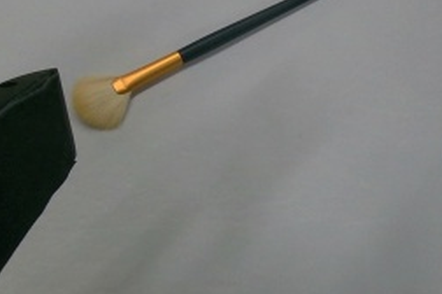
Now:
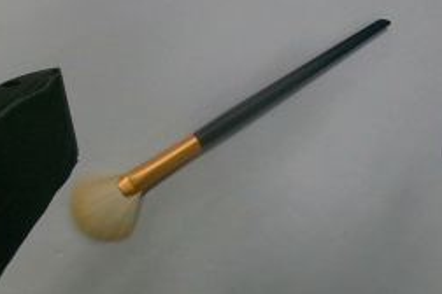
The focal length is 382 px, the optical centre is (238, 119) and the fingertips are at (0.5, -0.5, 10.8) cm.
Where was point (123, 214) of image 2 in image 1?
[115, 107]
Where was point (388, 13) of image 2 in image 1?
out of view
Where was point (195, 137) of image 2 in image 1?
[178, 53]
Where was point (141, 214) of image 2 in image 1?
[130, 112]
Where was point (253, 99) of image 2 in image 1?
[226, 28]
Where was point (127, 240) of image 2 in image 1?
[117, 131]
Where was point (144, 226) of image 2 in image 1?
[132, 123]
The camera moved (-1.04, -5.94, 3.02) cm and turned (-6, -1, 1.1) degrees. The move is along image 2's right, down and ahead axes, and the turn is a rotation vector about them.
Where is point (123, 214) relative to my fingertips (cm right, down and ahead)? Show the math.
Match in image 1: (115, 107)
Lens distortion: small
Without the rotation = (115, 107) rotated by (6, 1, -1.1) degrees = (121, 69)
Shift in y = 69 − 214 = -145 px
Pixels from centre = 69 − 119 = -50 px
Depth = (focal length × move down − pixels from centre × move ahead) ÷ shift = (382 × (-5.94) − (-50) × 3.02) ÷ (-145) = (-2269.08 − (-151)) ÷ (-145) = -2118.08 ÷ (-145) = 14.6 cm
Right of the camera = (x − centre x) × depth ÷ focal length = (123 − 238) × 14.6 ÷ 382 = -4.4 cm
Down from the camera = (y − centre y) × depth ÷ focal length = (214 − 119) × 14.6 ÷ 382 = 3.6 cm
From the fingertips = (right, down, depth) − fingertips = (-4.4, 3.6, 14.6) − (0.5, -0.5, 10.8) = (-4.9, 4.1, 3.8) cm
Between the fingers? no
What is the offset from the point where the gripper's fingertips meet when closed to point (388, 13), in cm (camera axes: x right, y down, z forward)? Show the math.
Match in image 1: out of view, so can't triangulate
Estimated depth ≈ 18.8 cm
Right of the camera = (x − centre x) × depth ÷ focal length = (388 − 238) × 18.8 ÷ 382 = 7.4 cm
Down from the camera = (y − centre y) × depth ÷ focal length = (13 − 119) × 18.8 ÷ 382 = -5.2 cm
From the fingertips = (right, down, depth) − fingertips = (7.4, -5.2, 18.8) − (0.5, -0.5, 10.8) = (6.9, -4.7, 8.0) cm
Between the fingers? no
